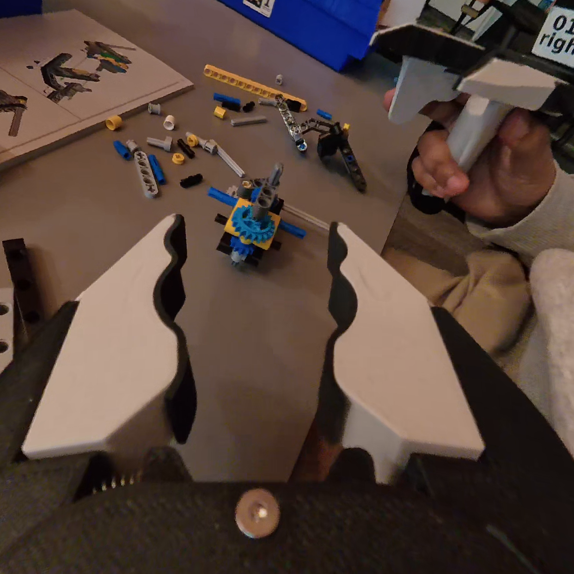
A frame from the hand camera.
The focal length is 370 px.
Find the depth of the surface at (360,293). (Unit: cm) 9.9 centimetres
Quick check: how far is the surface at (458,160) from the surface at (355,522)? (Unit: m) 0.259 metres
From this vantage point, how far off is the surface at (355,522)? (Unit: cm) 5.3 centimetres
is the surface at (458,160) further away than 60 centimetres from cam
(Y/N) N
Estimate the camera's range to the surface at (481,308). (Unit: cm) 26.5 centimetres
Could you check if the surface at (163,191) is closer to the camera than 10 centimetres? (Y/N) N
